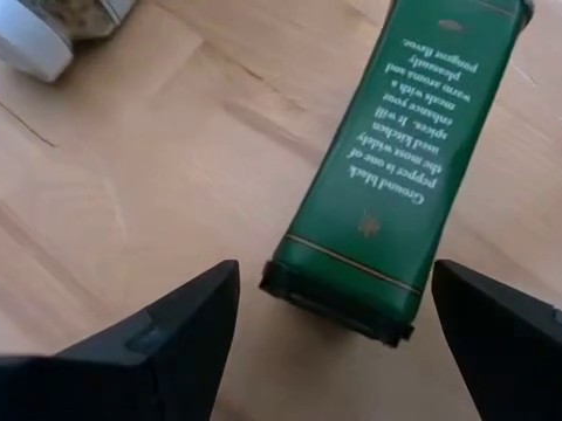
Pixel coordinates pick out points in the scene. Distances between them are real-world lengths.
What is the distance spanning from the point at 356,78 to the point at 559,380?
114mm

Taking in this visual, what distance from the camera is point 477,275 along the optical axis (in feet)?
0.299

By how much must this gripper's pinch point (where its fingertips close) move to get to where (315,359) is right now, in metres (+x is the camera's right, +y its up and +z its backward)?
(-0.006, -0.029, -0.013)

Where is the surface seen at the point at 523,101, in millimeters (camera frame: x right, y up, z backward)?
(91, 41, -135)

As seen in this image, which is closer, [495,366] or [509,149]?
[495,366]

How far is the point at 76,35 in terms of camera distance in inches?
5.37

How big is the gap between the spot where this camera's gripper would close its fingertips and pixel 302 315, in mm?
25

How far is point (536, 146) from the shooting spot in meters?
0.131

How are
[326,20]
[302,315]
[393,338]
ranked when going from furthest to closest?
[326,20]
[302,315]
[393,338]

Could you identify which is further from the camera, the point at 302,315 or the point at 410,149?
the point at 302,315

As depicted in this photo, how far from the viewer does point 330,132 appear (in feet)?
0.449

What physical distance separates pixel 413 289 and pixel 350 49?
108 mm

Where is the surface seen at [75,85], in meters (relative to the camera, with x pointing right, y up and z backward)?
(-0.077, 0.047, -0.147)

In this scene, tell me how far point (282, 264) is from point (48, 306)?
10.0cm

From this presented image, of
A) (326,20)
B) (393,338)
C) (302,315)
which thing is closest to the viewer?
(393,338)

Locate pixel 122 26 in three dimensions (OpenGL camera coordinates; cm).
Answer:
(-6.2, 7.2, -15.2)

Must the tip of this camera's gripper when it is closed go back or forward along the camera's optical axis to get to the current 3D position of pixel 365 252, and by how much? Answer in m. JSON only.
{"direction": "back", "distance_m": 0.038}

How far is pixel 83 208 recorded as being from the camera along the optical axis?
0.448 feet

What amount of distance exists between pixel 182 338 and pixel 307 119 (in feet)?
0.311

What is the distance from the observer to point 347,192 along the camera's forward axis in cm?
7.2

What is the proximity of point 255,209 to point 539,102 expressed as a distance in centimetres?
11.3

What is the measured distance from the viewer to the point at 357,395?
11.8 centimetres

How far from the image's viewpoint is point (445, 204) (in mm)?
71

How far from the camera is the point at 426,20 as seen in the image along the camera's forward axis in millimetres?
80

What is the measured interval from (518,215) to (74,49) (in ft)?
0.576

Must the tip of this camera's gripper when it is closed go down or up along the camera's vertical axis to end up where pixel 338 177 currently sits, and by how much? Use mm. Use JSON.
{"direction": "up", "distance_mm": 26}
